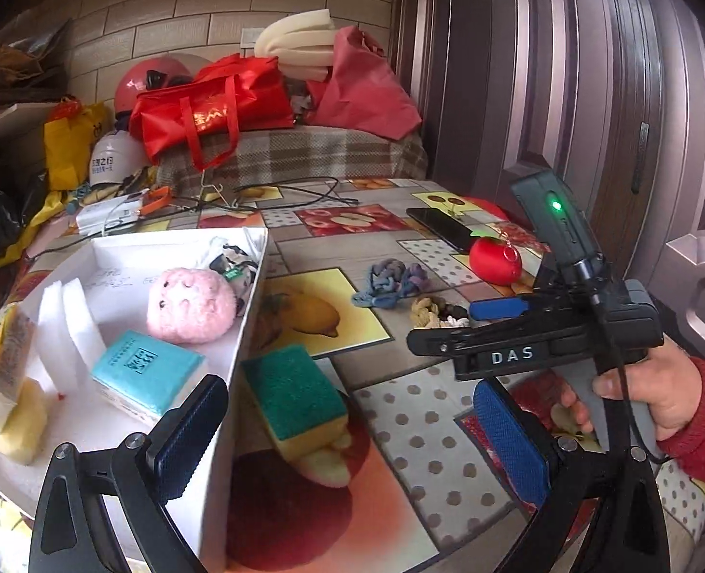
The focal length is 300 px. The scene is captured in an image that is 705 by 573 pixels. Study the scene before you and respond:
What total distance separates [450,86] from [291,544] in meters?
0.977

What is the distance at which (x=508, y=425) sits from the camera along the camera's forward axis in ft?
0.256

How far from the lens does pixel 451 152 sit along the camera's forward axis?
31.92 inches

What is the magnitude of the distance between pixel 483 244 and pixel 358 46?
65.1cm

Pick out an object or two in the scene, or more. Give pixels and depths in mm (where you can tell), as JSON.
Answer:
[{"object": "teal sponge", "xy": [146, 371], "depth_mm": 136}, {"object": "pink plush", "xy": [190, 306], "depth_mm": 185}, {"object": "white box", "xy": [245, 321], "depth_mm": 177}, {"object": "yellow sponge", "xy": [24, 429]}, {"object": "green-and-yellow sponge", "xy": [296, 403], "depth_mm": 140}]

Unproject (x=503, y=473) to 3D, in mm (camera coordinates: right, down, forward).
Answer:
(90, 109, 134)

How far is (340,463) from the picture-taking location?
14.0 centimetres

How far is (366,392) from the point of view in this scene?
0.608 ft

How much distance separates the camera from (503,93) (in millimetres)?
682

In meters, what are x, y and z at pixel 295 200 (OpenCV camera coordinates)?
(-0.106, -0.160, 0.530)

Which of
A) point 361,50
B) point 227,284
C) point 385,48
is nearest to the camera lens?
point 227,284

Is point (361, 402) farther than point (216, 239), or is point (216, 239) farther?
point (216, 239)

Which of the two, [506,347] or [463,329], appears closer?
[506,347]

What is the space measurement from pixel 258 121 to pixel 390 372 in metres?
0.673

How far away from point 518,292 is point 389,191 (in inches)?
14.77

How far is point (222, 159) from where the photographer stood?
58.8 centimetres

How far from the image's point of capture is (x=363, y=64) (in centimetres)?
62.1

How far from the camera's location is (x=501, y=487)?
12.6 centimetres
